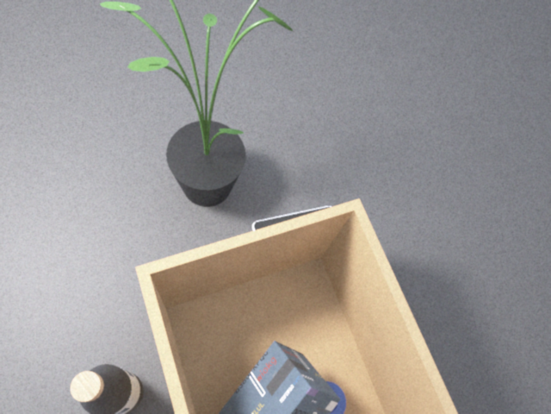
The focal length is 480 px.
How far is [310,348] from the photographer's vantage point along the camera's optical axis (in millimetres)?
773

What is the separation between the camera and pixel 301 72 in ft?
3.241

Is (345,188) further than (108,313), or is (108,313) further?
(345,188)

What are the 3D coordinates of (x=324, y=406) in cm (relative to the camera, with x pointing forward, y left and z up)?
(61.7, -6.3, -25.6)

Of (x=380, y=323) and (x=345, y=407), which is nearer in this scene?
(x=380, y=323)

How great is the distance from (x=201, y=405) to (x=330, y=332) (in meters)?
0.230

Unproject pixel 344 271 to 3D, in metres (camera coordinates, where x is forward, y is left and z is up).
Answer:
(0.738, -0.107, -0.099)

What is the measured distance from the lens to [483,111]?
3.299 feet

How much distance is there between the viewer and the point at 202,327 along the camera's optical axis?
0.766 meters

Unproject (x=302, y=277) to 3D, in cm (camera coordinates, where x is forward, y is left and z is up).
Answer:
(81.7, -4.6, -11.9)

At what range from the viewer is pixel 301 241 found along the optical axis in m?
0.689

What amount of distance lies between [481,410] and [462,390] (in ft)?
0.132

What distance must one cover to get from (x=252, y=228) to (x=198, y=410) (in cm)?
30.3

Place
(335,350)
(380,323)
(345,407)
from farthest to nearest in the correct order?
(335,350) > (345,407) > (380,323)

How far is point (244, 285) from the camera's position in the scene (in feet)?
2.626

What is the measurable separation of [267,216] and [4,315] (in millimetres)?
445

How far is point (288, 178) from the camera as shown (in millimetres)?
891

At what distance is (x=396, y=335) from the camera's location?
0.621 meters

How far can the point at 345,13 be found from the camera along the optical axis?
1.066 metres

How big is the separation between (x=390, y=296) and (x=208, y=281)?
264 mm

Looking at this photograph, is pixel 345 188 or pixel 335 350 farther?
pixel 345 188

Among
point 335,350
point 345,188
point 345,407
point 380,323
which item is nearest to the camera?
point 380,323

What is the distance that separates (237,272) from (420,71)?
61.8 centimetres
